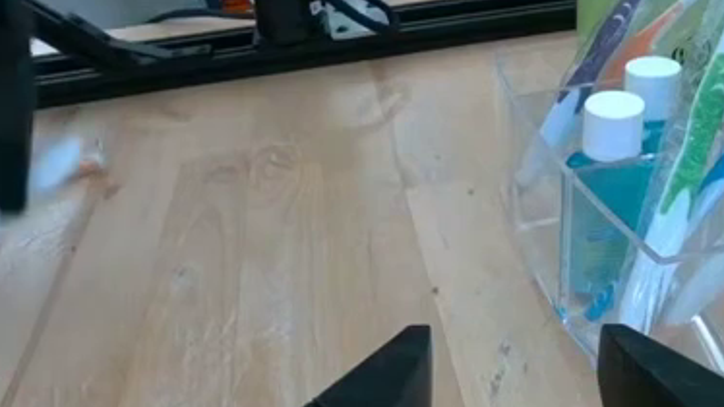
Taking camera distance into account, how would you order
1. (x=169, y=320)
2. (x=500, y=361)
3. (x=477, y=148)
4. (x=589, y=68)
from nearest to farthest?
1. (x=500, y=361)
2. (x=589, y=68)
3. (x=169, y=320)
4. (x=477, y=148)

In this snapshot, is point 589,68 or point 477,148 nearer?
point 589,68

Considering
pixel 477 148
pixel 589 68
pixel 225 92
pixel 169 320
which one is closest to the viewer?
pixel 589 68

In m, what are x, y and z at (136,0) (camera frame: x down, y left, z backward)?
(-1.075, 1.183, -3.619)

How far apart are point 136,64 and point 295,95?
0.14m

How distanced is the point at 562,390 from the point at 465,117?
0.794 ft

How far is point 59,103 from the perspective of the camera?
1.805 feet

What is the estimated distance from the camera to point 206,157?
1.457 feet

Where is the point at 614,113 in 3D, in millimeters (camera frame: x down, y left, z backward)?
(-34, -94, -225)

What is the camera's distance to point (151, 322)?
0.32m

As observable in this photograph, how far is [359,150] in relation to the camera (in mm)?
422

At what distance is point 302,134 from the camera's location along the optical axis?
0.45 m

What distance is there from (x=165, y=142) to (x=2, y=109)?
0.601 ft

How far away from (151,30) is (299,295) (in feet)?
1.46

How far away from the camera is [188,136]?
47.3 centimetres

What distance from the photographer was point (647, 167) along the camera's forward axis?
23.0 centimetres

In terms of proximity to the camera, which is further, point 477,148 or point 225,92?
point 225,92

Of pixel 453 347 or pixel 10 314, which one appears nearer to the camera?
pixel 453 347

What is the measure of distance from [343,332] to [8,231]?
0.23 meters

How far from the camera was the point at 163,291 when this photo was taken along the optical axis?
333mm

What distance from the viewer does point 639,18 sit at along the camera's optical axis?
264mm

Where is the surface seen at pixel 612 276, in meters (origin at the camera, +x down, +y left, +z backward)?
(0.030, -0.104, -0.246)

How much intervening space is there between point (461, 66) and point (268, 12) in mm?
165
